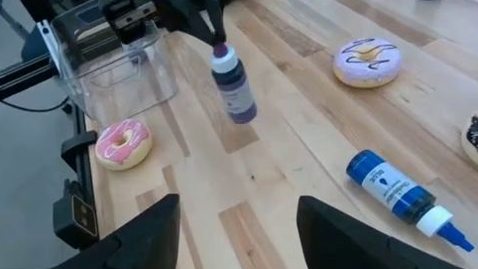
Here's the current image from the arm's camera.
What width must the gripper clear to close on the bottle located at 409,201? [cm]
3.3 centimetres

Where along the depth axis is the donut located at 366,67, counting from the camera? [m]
0.410 metres

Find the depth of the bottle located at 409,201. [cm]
28.5 centimetres

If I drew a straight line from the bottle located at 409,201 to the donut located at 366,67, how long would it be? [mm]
198 millimetres

